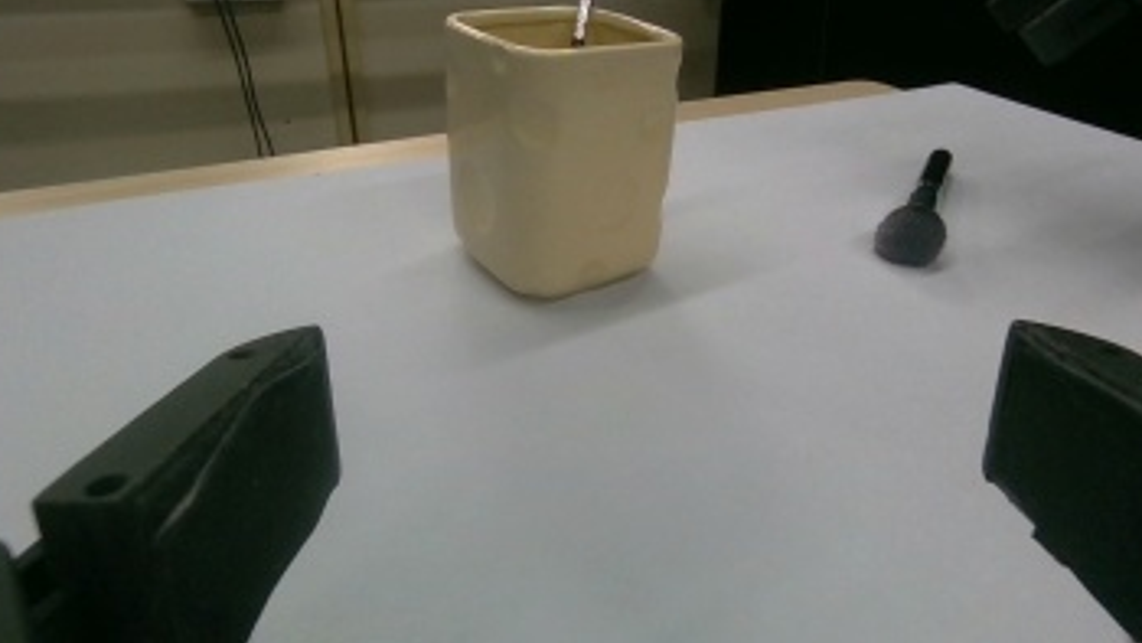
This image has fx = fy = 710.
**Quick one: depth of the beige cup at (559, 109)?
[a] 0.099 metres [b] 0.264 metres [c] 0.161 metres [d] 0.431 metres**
b

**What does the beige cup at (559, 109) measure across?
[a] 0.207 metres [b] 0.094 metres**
b

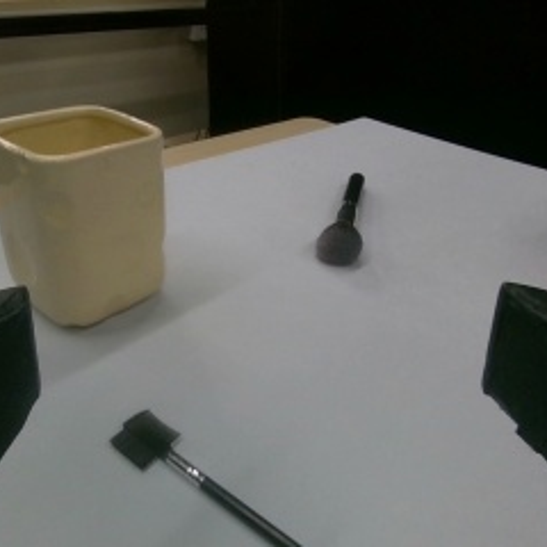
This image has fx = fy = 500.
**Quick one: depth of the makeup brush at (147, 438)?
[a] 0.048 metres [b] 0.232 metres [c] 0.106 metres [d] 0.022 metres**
b

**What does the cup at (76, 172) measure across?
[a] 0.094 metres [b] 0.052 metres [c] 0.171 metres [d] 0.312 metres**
a

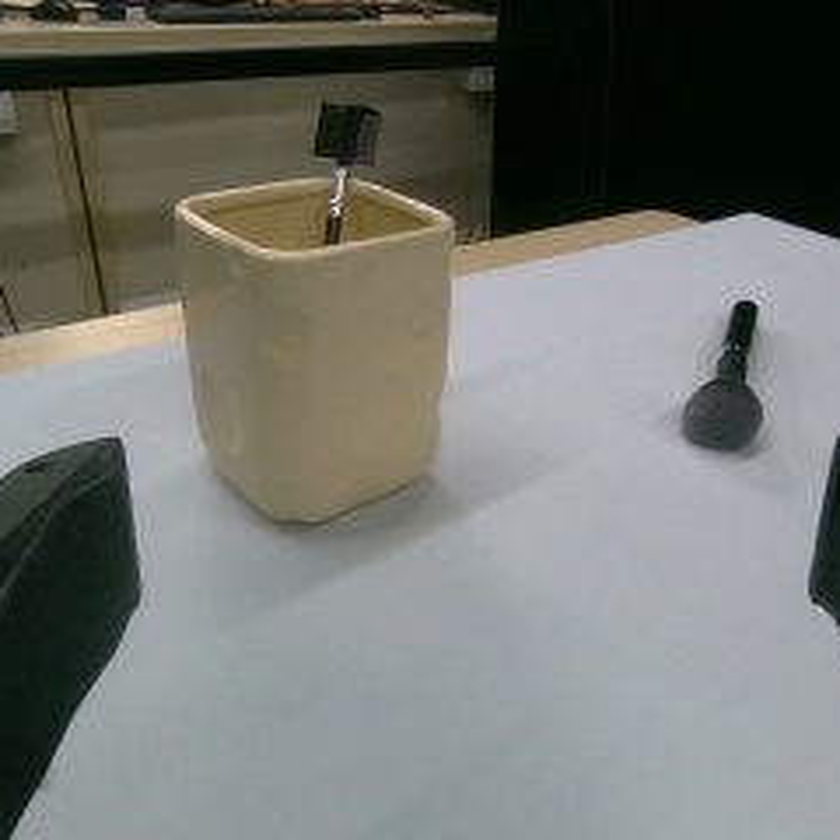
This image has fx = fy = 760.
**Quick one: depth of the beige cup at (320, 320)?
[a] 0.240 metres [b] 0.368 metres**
a

